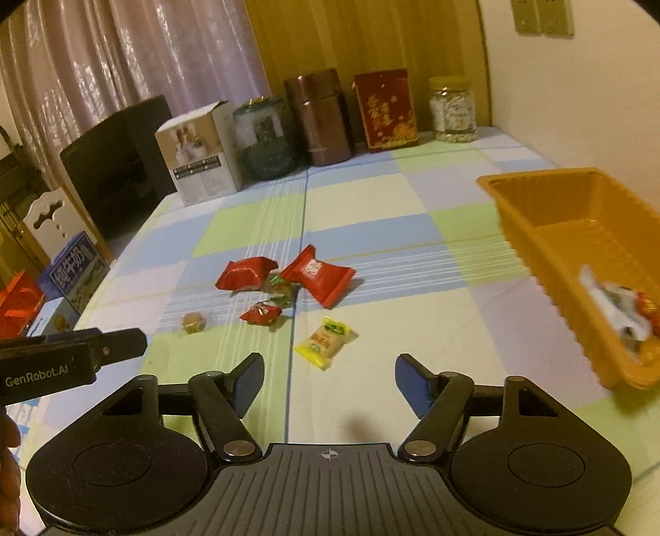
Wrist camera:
Depth-wise, of the spot at x=277, y=331 and the spot at x=443, y=397, the nearer is the spot at x=443, y=397.
Looking through the camera, the spot at x=393, y=214 is about 15.8 inches away.
Weighing the spot at x=347, y=71 against the spot at x=133, y=351 for camera distance, the nearer is the spot at x=133, y=351.
The depth of the spot at x=326, y=518 is 1.6 inches.
The camera is separated from the spot at x=529, y=304 by 9.4 inches.
Going straight from the spot at x=393, y=214 to the spot at x=443, y=397 covers 13.8 inches.
A straight line from the spot at x=347, y=71 to the spot at x=277, y=331 would be 22.1 inches long.
